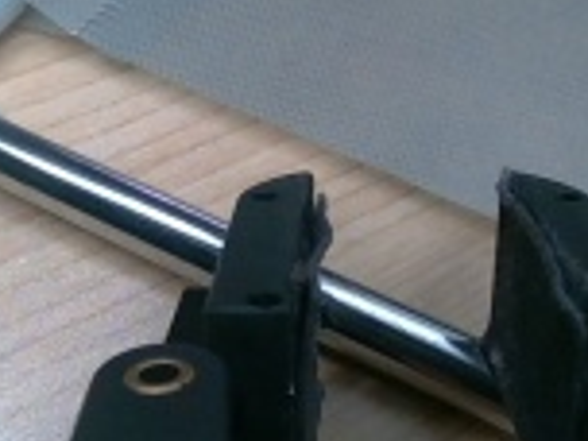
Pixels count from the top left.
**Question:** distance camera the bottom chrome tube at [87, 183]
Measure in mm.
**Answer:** ~127mm

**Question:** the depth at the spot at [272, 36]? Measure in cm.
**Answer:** ~15cm

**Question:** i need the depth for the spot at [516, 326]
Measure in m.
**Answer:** ~0.09m

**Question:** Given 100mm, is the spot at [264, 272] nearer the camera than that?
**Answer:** yes

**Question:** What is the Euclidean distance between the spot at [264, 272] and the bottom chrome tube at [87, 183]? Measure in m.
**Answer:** ~0.06m

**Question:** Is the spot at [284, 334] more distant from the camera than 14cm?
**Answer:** no

